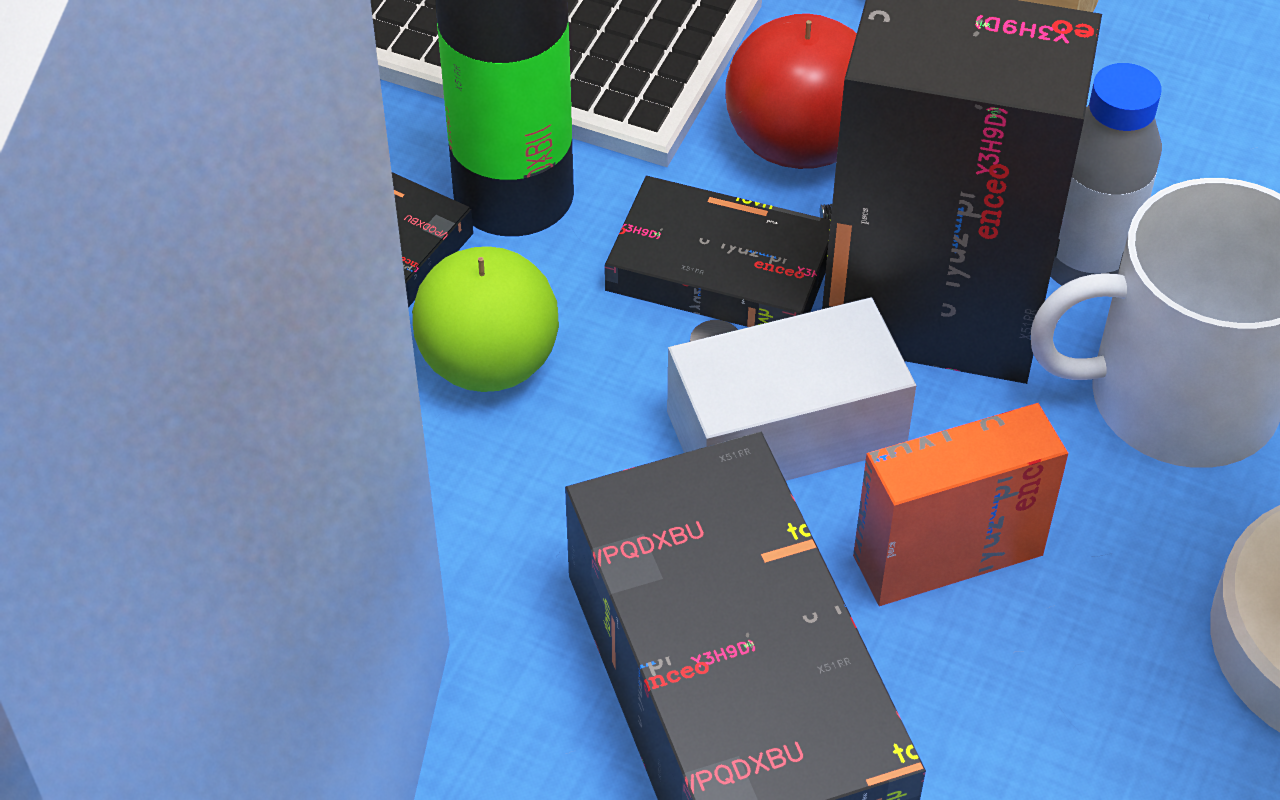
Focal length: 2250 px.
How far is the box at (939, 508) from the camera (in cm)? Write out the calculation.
Real size ≈ 9.1 cm
Endpoints: (856, 534), (1063, 470)
Size in the image = sqrt((1063 - 856)^2 + (534 - 470)^2) = 217 px
Distance = focal length * real size / size in the image = 2250 * 9.1 / 217 = 94.4 cm
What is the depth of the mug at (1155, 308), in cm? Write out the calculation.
Real size ≈ 12.0 cm
Endpoints: (1155, 194), (1155, 458)
Size in the image = 458 - 194 = 264 px
Distance = focal length * real size / size in the image = 2250 * 12.0 / 264 = 102.3 cm
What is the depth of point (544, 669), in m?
0.949
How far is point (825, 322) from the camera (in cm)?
100.5
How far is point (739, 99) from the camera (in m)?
1.095
